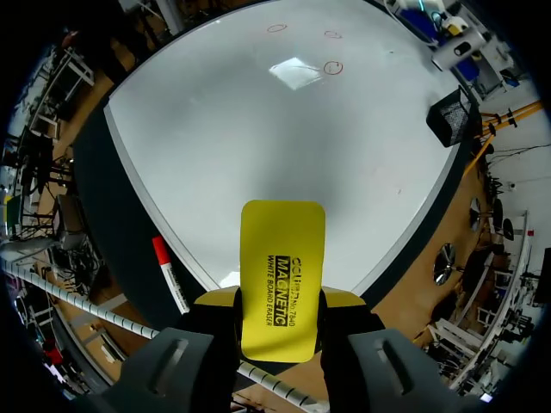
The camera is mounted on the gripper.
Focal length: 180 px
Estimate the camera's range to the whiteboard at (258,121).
21.1 cm.
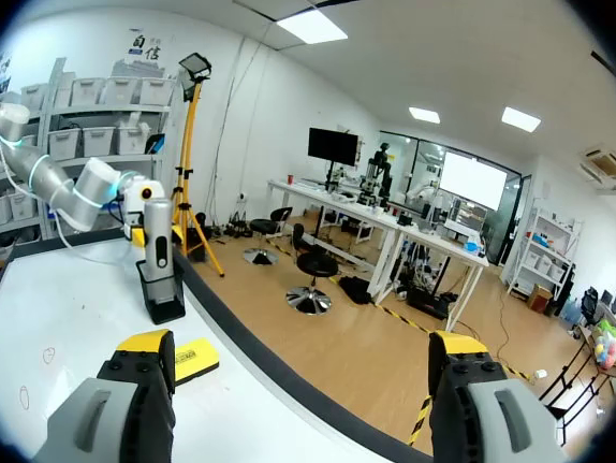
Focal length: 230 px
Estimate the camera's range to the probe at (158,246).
30.6 cm.
